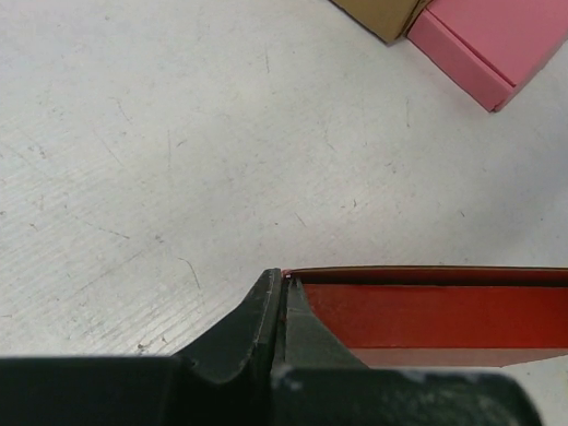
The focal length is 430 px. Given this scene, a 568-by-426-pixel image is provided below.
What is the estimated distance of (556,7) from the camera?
31.0 centimetres

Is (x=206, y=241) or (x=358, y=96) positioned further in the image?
(x=358, y=96)

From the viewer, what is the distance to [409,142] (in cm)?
28.2

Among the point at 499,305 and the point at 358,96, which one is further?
the point at 358,96

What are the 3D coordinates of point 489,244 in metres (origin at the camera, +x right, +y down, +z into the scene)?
(0.131, 0.020, 0.267)

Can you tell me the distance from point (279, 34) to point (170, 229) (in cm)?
15.3

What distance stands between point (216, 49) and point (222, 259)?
138mm

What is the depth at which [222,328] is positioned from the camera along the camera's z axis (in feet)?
0.309

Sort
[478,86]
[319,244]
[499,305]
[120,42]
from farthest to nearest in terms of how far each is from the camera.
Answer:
[478,86] → [120,42] → [319,244] → [499,305]

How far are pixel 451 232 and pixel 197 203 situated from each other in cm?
15.6

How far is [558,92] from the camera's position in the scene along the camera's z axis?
1.049 ft

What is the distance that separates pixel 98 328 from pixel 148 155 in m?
0.099

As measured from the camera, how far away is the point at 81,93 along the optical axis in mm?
256

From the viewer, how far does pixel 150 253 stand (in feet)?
0.760

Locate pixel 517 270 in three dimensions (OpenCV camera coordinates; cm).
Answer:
(8.8, 2.2, 15.8)

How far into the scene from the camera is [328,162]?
0.878 ft

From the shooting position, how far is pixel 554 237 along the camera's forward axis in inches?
10.90

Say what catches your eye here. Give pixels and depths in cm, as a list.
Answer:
- pink box (500, 27): 29.4 cm
